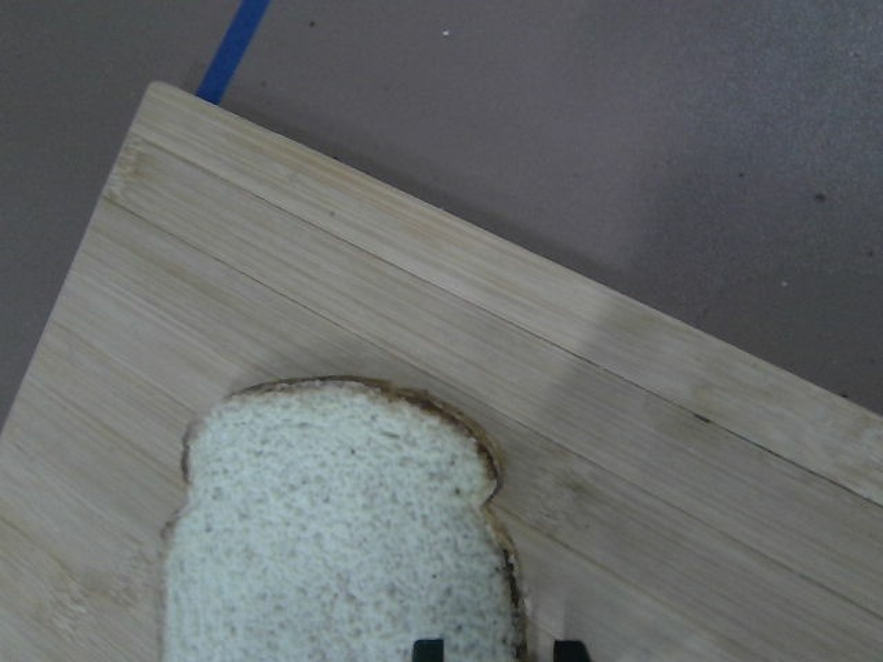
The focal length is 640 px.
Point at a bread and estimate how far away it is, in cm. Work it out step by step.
Position in the image: (331, 539)
Opposite edges: (174, 518), (498, 518)
Apparent span = 498 - 174 = 324 px
True span ≈ 9.3 cm
Distance from the camera = focal length × true span / apparent span = 640 × 9.3 / 324 = 18.4 cm
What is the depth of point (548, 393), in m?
0.168
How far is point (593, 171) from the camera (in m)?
0.182
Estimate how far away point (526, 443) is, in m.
0.170
